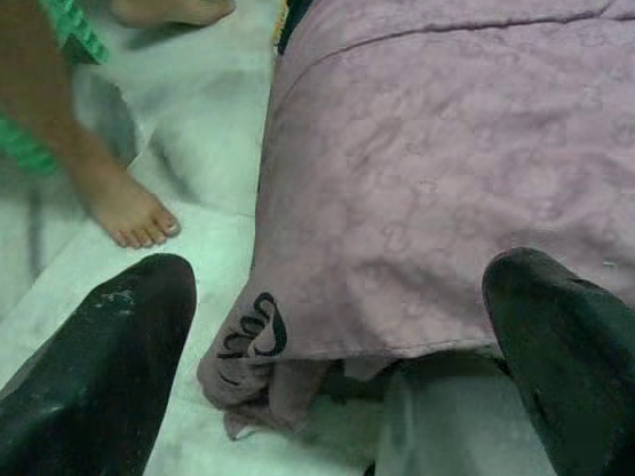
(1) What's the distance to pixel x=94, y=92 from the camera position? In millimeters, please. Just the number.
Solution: 890
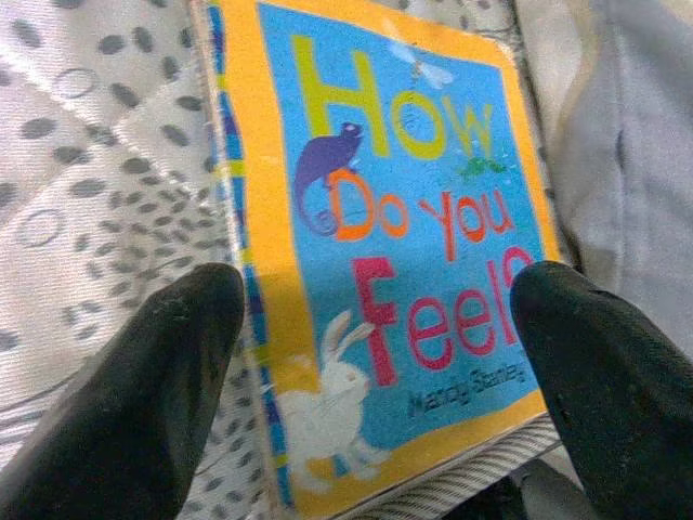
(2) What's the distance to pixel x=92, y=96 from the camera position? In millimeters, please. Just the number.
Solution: 118
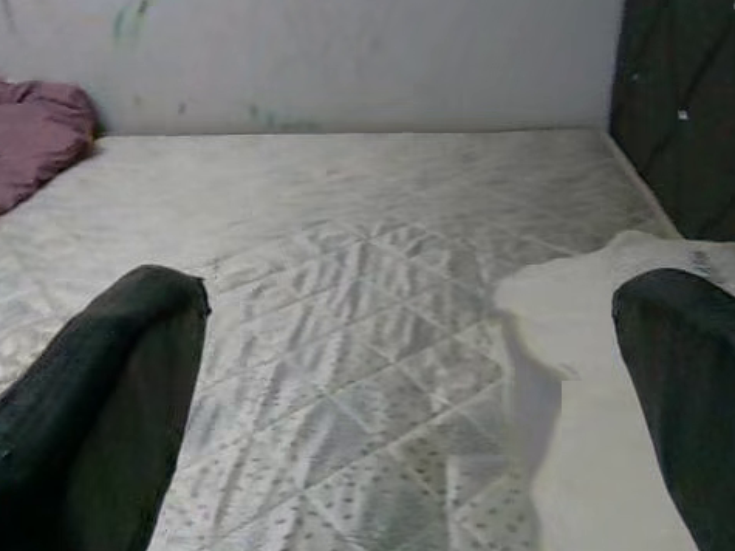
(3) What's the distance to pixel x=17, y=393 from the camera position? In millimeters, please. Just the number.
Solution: 65
